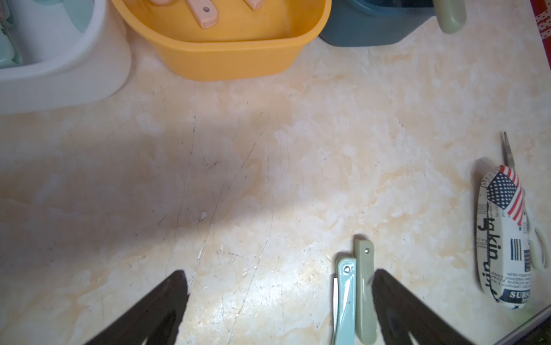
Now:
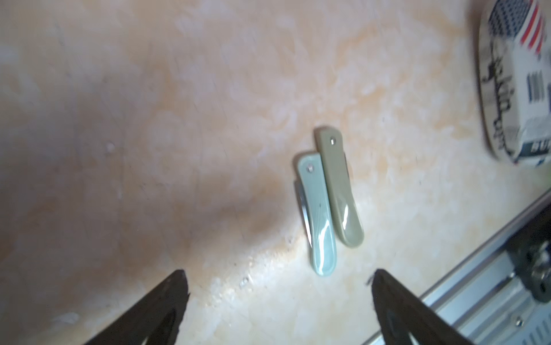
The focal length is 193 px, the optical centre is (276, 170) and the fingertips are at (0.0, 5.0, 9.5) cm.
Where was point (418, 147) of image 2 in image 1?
[426, 268]
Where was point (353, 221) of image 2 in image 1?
[371, 323]
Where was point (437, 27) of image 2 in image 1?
[451, 179]
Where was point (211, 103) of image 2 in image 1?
[284, 197]
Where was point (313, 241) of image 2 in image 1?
[337, 331]
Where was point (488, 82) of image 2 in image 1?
[482, 231]
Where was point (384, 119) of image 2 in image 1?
[404, 239]
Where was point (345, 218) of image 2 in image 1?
[365, 318]
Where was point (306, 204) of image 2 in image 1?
[338, 297]
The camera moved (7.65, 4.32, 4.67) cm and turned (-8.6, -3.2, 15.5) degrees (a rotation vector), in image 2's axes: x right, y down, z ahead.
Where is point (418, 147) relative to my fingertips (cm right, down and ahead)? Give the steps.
Same point in image 1: (426, 268)
Lens distortion: small, but non-square pixels can throw off triangulation
Estimated depth ≈ 19.1 cm
Right of the camera ≈ 14.0 cm
Down from the camera ≈ -2.1 cm
From the fingertips = (right, down, depth) − fingertips = (14.0, -2.1, 19.1) − (0.0, 5.0, 9.5) = (14.0, -7.1, 9.6) cm
Is that point where the fingertips would close? no
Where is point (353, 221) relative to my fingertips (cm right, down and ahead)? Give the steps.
Same point in image 1: (371, 323)
Lens distortion: small
Without the rotation = (371, 323) rotated by (8.6, 3.2, -15.5) degrees = (407, 256)
Shift in x = 407 − 353 = 54 px
Pixels from centre = 407 − 276 = 131 px
Depth = (focal length × move right − pixels from centre × move ahead) ÷ shift = (193 × 7.65 − 131 × 4.67) ÷ 54 = (1476.45 − 611.77) ÷ 54 = 864.68 ÷ 54 = 16.0 cm
Right of the camera ≈ 6.4 cm
Down from the camera ≈ 4.0 cm
From the fingertips = (right, down, depth) − fingertips = (6.4, 4.0, 16.0) − (0.0, 5.0, 9.5) = (6.4, -1.0, 6.5) cm
Is that point where the fingertips would close? no
